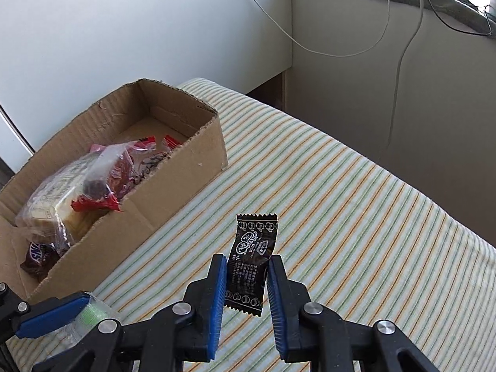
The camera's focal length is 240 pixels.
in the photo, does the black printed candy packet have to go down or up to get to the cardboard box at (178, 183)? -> up
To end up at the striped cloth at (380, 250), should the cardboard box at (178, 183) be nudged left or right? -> right
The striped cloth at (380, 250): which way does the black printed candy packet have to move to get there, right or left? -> right
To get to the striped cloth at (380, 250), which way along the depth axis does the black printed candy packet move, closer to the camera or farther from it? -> farther
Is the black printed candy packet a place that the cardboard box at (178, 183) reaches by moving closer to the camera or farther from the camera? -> closer
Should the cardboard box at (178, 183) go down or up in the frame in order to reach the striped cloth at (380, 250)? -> down
